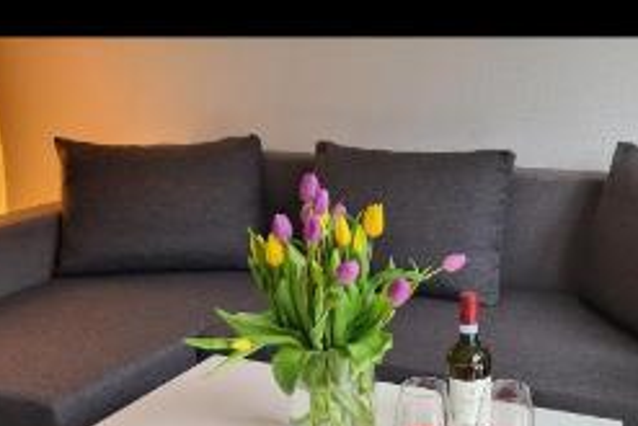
Compute the norm of the vector from the sofa backrest cushion at (636, 254) to the wine bottle at (466, 380). Answer in a sentence. The segment joining the sofa backrest cushion at (636, 254) and the wine bottle at (466, 380) has a length of 3 feet.
Could you estimate how far the wine bottle at (466, 380) is from the camera? Answer in a sentence. The wine bottle at (466, 380) lies at roughly 6 feet from the camera.
How far does the sofa backrest cushion at (636, 254) lie from the point of view of this shot? Answer in a sentence. The sofa backrest cushion at (636, 254) sits 8 feet from the camera.
